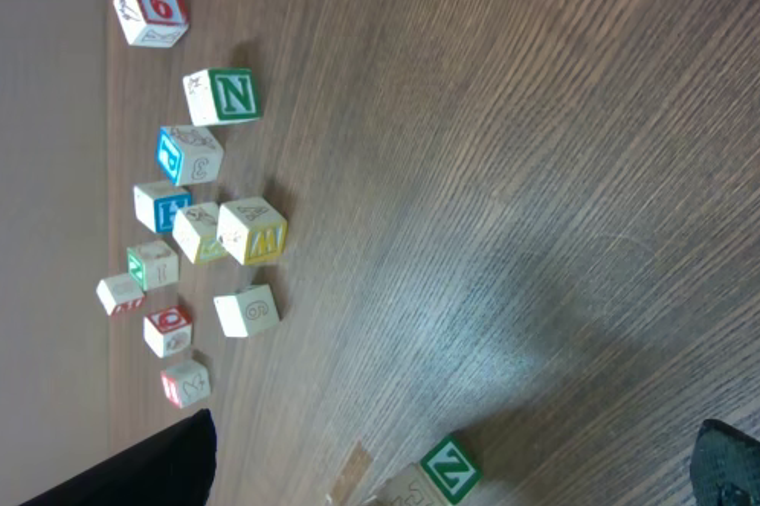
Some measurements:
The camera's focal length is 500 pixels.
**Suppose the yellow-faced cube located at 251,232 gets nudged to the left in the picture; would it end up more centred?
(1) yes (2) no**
(2) no

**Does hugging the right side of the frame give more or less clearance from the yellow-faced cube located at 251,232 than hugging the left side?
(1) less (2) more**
(2) more

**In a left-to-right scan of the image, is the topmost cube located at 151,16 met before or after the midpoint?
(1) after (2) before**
(2) before

